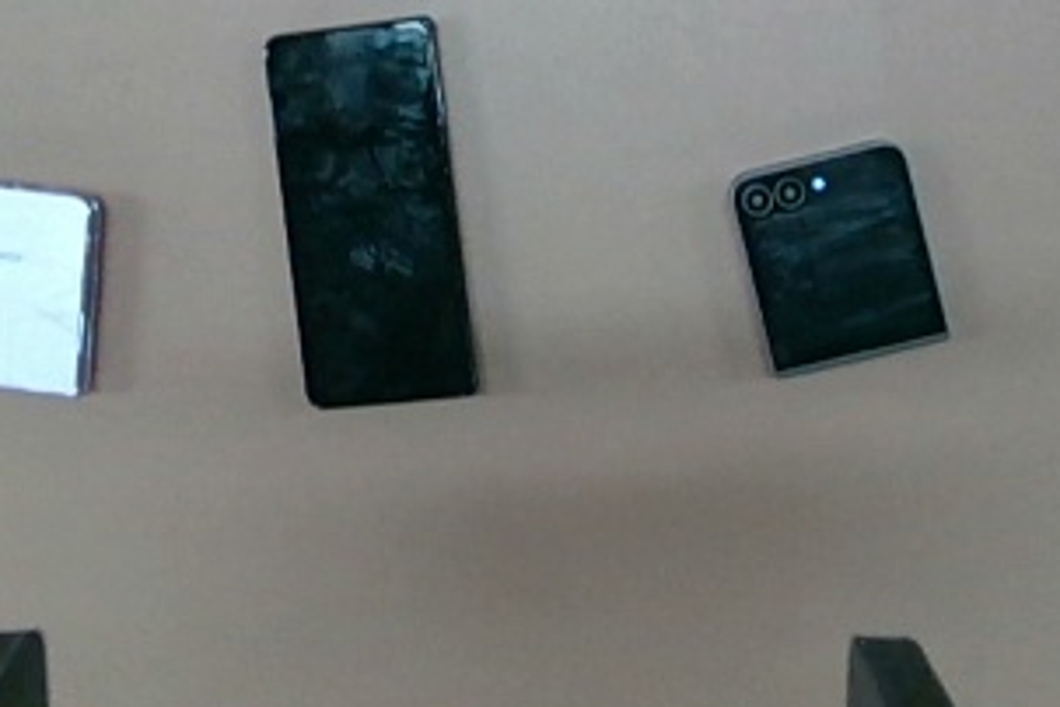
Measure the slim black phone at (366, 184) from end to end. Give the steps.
Physical size ≈ 15.7 cm
Endpoints: (347, 25), (394, 400)
Size in the image = √((394 - 347)² + (400 - 25)²) = 378 px
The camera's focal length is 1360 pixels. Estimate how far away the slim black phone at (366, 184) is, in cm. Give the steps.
Depth = focal length · physical size / size in the image = 1360 · 15.7 / 378 = 56.5 cm
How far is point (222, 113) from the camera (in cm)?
56.7
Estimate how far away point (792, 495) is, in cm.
56.4
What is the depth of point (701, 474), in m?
0.57
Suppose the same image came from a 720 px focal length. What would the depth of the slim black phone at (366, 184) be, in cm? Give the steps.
Depth = focal length · physical size / size in the image = 720 · 15.7 / 378 = 29.9 cm
